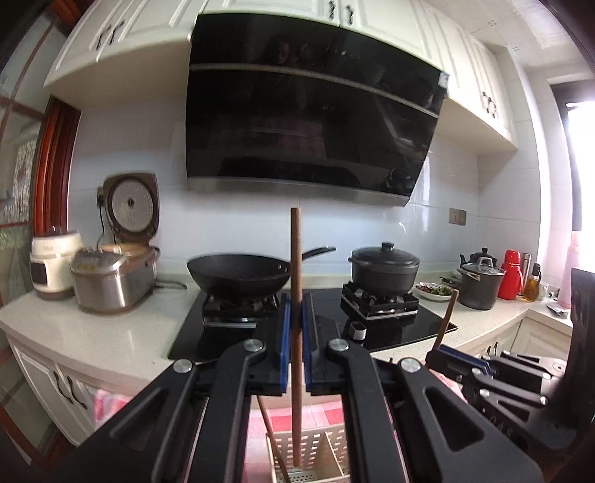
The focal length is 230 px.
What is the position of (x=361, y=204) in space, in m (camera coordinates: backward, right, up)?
(-1.000, 0.292, 0.183)

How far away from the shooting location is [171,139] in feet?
2.57

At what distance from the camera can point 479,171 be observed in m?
1.12

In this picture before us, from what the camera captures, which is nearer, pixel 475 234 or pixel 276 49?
pixel 276 49

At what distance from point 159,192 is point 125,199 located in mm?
159

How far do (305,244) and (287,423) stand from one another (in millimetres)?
717

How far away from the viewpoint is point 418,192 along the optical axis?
1060mm

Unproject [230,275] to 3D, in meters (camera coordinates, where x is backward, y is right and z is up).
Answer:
(-0.714, -0.213, -0.099)

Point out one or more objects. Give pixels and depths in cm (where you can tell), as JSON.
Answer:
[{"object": "white basket", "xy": [319, 451]}, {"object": "black pan", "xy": [238, 273]}, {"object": "tabletop", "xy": [93, 330]}, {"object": "brown chopstick", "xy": [295, 267], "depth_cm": 11.9}, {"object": "rice cooker", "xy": [111, 284], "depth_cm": 48.4}, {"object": "black pot", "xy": [385, 269], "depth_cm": 63.9}]

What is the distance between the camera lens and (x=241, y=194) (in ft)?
2.91

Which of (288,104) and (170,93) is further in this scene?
(170,93)

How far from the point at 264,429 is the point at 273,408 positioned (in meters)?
0.06

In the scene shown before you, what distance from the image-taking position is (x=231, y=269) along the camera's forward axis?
73.0cm

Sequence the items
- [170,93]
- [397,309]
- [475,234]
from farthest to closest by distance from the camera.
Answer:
1. [475,234]
2. [170,93]
3. [397,309]

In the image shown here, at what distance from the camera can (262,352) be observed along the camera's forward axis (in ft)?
0.25

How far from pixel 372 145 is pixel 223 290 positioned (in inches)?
27.12

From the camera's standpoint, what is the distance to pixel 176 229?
851mm

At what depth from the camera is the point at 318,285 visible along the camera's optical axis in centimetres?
95.3
